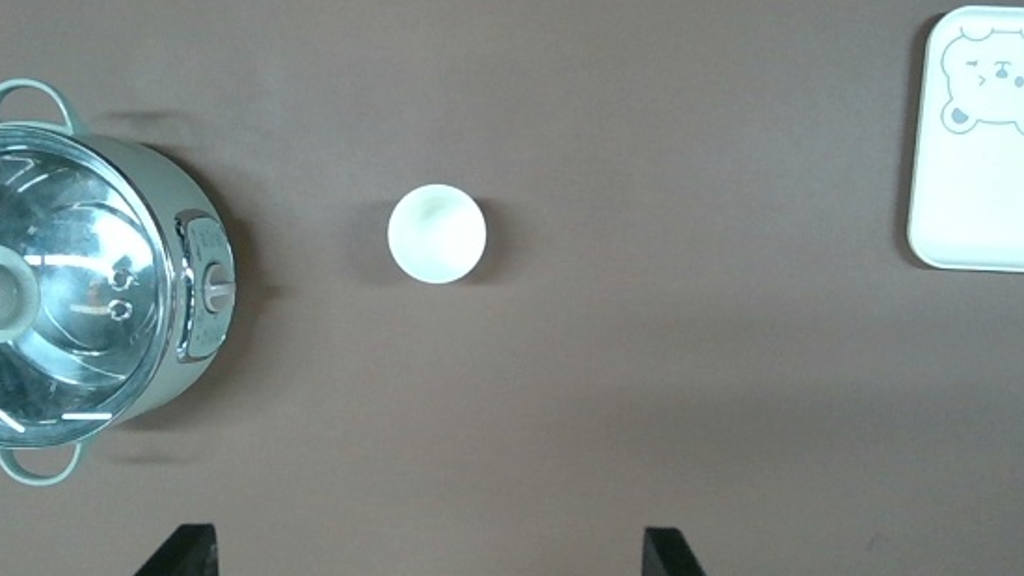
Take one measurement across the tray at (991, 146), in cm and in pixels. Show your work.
Physical size ~ 22.4 cm
Edge pixels: (984, 6), (984, 271)
Size in the image = 271 - 6 = 265 px
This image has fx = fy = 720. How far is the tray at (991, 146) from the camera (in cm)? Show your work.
Depth = focal length * physical size / size in the image = 720 * 22.4 / 265 = 60.9 cm
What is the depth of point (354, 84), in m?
0.64
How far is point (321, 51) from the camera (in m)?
0.64
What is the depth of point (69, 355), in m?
0.57
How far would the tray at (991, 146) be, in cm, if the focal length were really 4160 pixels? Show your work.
Depth = focal length * physical size / size in the image = 4160 * 22.4 / 265 = 351.6 cm
